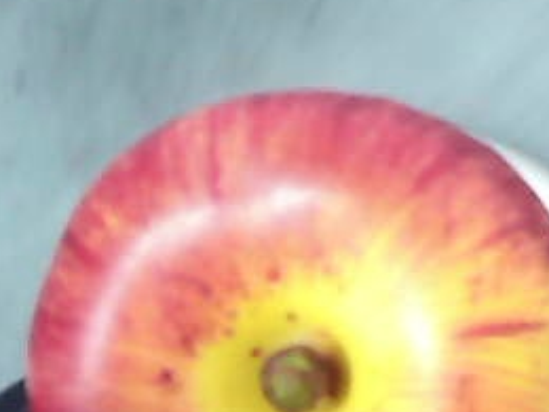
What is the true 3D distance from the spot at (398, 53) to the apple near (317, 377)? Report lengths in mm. Approximately 277 mm
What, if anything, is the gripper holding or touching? It cannot be determined from this view whether the gripper is holding or touching anything.
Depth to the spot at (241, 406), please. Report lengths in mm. Approximately 99 mm
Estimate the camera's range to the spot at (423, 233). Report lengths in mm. Approximately 98 mm
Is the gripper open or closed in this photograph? The gripper's state cannot be determined, as its fingers are not clearly visible.
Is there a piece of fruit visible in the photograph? Yes, there is.
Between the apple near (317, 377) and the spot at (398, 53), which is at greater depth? The spot at (398, 53)
